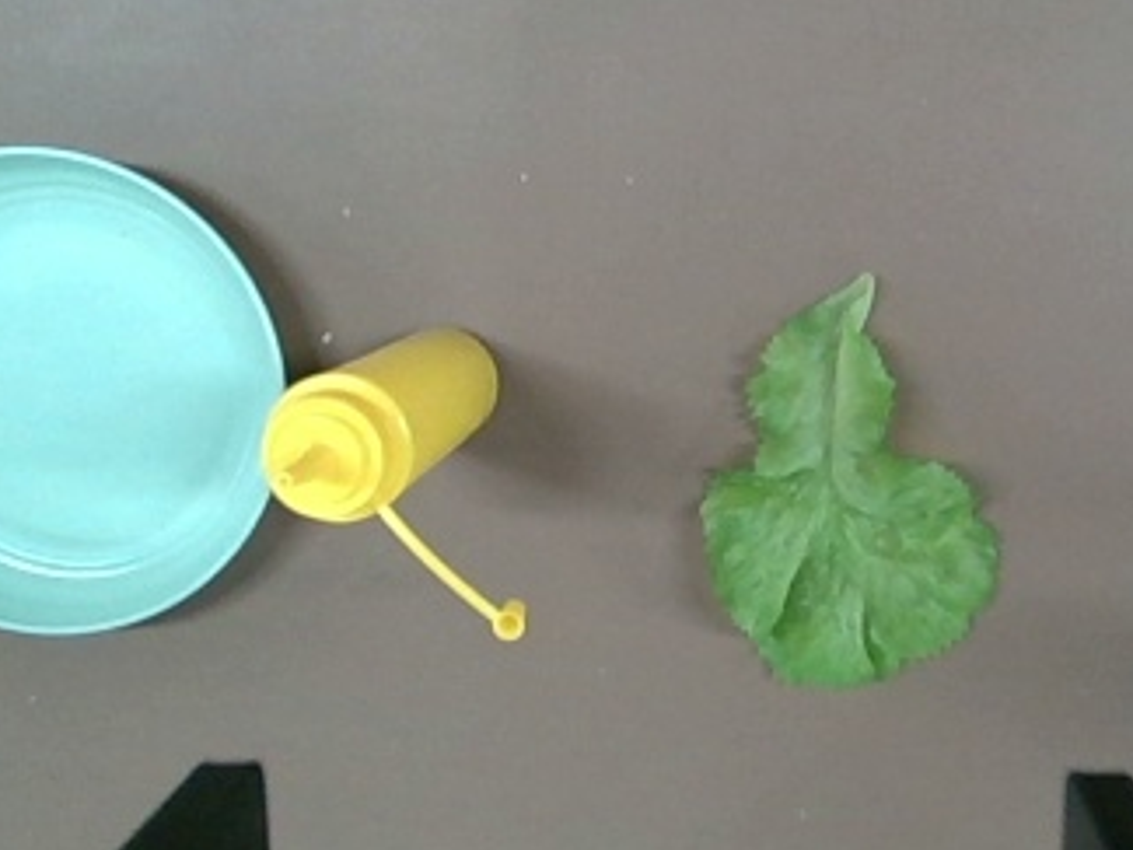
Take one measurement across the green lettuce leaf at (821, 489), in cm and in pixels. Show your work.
Physical size ~ 14.2 cm
Edges: (760, 361), (905, 664)
Size in the image = sqrt((905 - 760)**2 + (664 - 361)**2) = 336 px
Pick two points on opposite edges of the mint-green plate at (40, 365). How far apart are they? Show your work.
Physical size ~ 19.7 cm
Edges: (3, 628), (67, 153)
Size in the image = sqrt((67 - 3)**2 + (628 - 153)**2) = 479 px
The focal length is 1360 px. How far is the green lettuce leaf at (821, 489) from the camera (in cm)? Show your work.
Distance = focal length * physical size / size in the image = 1360 * 14.2 / 336 = 57.5 cm
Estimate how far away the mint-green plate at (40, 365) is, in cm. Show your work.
Distance = focal length * physical size / size in the image = 1360 * 19.7 / 479 = 55.9 cm
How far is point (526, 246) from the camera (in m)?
0.554
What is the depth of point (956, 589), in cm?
56.2
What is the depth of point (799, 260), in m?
0.554
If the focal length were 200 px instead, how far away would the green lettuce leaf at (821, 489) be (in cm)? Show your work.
Distance = focal length * physical size / size in the image = 200 * 14.2 / 336 = 8.5 cm
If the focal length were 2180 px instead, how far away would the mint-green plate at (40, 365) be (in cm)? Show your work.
Distance = focal length * physical size / size in the image = 2180 * 19.7 / 479 = 89.7 cm
